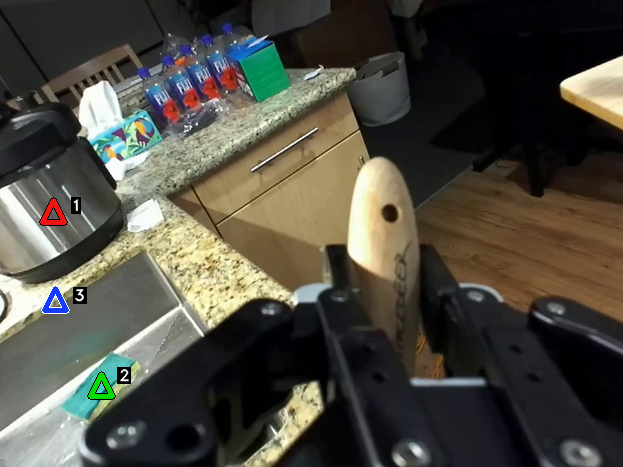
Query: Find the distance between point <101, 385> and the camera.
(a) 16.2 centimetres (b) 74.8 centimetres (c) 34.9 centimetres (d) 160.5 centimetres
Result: b
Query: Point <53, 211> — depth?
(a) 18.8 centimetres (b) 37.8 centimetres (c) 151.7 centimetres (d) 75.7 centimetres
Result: d
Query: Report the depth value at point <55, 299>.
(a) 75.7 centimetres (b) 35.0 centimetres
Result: a
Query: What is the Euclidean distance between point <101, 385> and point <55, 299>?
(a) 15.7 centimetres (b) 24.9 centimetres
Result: a
